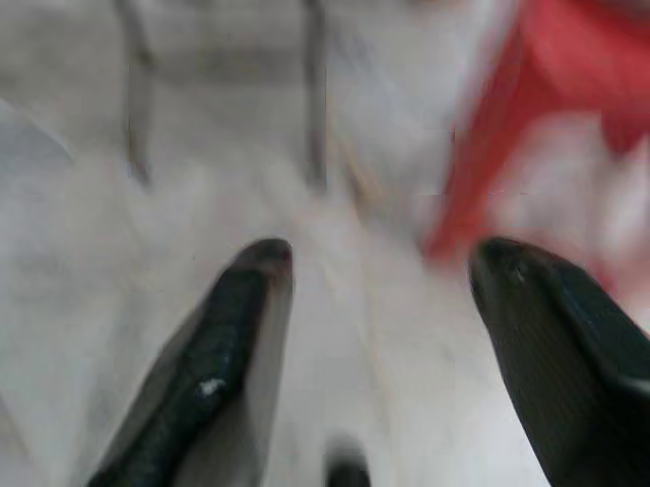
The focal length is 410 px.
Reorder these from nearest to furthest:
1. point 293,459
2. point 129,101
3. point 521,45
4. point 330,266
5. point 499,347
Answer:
point 499,347, point 521,45, point 293,459, point 330,266, point 129,101

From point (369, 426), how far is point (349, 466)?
6.7cm

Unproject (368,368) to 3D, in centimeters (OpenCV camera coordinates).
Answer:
(7.1, 21.7, 71.2)

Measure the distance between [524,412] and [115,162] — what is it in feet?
3.359

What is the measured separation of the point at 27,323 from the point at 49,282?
3.53 inches

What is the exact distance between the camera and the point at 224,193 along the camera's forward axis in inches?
34.47

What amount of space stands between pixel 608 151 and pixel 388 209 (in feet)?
1.453

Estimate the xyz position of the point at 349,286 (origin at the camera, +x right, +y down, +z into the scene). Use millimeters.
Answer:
(44, 83, 783)

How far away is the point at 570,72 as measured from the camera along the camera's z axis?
36.3 cm

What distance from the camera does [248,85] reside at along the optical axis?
961 millimetres

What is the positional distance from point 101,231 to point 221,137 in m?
0.331

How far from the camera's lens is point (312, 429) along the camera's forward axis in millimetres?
687

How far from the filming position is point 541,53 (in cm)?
37.3

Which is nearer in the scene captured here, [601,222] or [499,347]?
[499,347]

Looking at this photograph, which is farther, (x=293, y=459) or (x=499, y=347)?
(x=293, y=459)

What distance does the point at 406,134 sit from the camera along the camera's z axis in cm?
86.9

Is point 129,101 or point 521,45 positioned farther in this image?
point 129,101

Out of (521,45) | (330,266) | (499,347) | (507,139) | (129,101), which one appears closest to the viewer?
(499,347)

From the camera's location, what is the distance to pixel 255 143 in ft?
2.971

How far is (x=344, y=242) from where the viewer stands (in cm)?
81.6

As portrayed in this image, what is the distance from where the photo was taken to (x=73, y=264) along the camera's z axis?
87.4 cm

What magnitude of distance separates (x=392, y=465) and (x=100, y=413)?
1.759 ft

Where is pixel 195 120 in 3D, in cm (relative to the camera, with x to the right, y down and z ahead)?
(-30.2, -28.2, 94.6)
